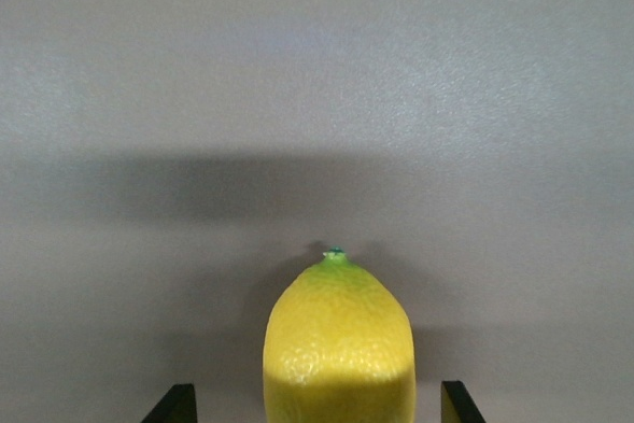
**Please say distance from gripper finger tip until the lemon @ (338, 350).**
3.2 cm

